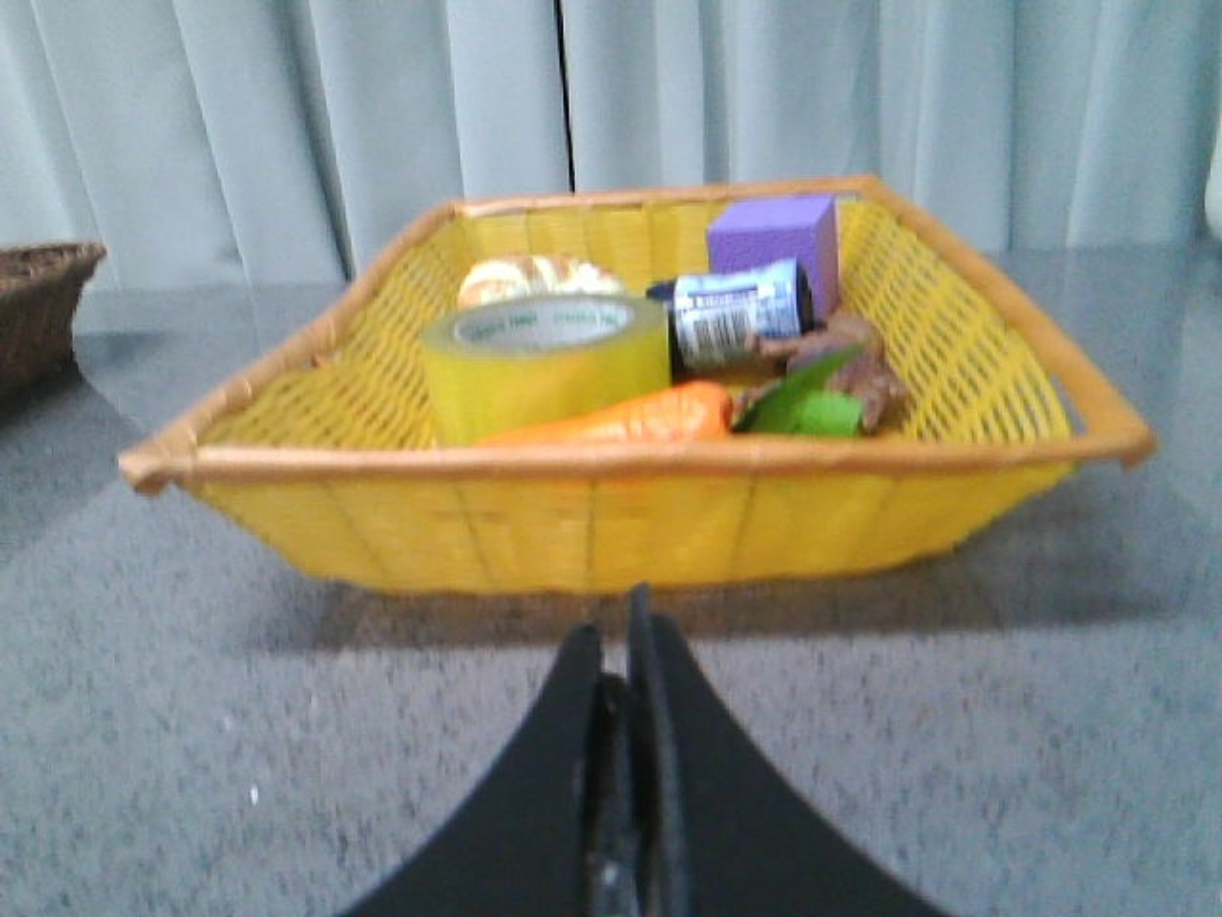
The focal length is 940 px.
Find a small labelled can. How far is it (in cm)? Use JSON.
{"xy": [736, 316], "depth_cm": 45.1}
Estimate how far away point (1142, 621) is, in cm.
28.4
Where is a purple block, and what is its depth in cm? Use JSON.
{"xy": [774, 237], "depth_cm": 49.8}
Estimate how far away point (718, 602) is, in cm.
30.9
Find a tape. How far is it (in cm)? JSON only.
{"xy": [545, 365], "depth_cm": 37.1}
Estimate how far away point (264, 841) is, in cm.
23.1
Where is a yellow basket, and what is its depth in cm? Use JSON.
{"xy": [631, 526], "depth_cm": 28.0}
